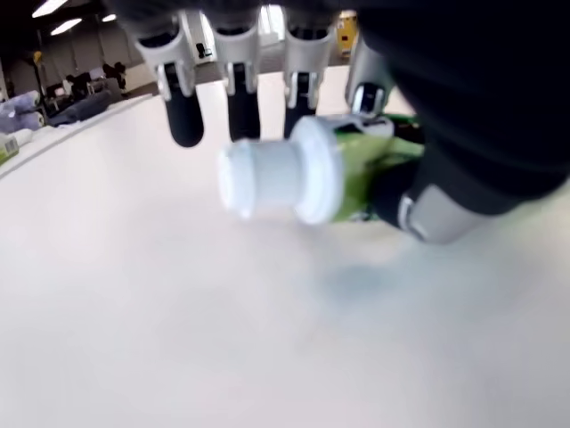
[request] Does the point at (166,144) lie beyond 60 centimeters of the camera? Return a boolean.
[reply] false
